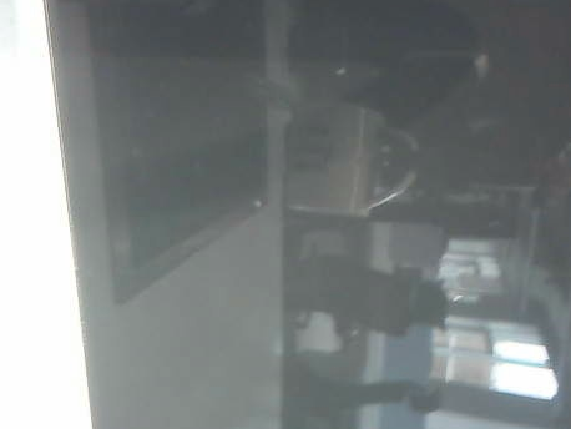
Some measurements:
Query: Next: the spot at pixel (561, 188) or the spot at pixel (220, 167), which is closer to the camera?
Result: The spot at pixel (561, 188)
Query: Which is closer: the spot at pixel (271, 390), the spot at pixel (494, 20)?
Result: The spot at pixel (494, 20)
Query: The spot at pixel (19, 374): more than 30 inches from the lens or not?
Result: No
Query: Looking at this photo, what's the depth of the spot at pixel (463, 160)?
Result: 10.5 inches
Query: Estimate how far the spot at pixel (271, 390) lies from the spot at pixel (220, 167) in the physical scene.
Result: 5.4 inches
Query: Depth to the spot at pixel (190, 30), please.
Result: 11.3 inches
Query: Checking: how far is the spot at pixel (463, 160) from the spot at pixel (494, 20)?
Result: 2.4 inches
Query: Compute the norm of the vector from the spot at pixel (190, 30) to the spot at pixel (561, 188).
Result: 7.6 inches
